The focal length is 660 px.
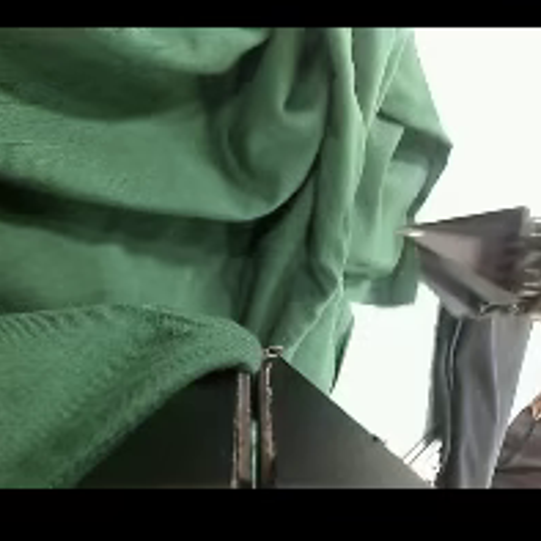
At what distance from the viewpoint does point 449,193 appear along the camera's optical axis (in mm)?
587

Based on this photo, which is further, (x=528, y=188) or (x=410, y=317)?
(x=528, y=188)

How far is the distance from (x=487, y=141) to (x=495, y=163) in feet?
0.144

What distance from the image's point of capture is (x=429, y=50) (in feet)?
1.632

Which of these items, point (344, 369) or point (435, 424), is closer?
point (344, 369)

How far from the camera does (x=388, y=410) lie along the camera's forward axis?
54.9 centimetres

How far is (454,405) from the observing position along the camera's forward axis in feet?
2.151

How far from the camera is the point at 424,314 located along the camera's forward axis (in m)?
0.578

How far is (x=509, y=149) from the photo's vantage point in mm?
715

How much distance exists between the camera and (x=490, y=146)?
2.171ft

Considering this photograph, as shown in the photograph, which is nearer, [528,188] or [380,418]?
[380,418]

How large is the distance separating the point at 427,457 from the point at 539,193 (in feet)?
1.310

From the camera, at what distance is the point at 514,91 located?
698mm

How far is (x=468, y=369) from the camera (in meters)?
0.652

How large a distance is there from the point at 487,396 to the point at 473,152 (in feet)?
0.824

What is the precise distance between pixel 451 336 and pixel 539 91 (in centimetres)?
33.9

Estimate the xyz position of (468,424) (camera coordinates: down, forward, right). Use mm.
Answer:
(156, 673, 201)

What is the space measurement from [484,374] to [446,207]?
18.9 centimetres

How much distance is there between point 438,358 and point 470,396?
72mm

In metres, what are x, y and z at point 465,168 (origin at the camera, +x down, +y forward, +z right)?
(-0.094, 0.614, 0.181)

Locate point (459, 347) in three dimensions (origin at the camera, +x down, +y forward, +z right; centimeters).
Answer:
(7.4, 63.9, 18.3)
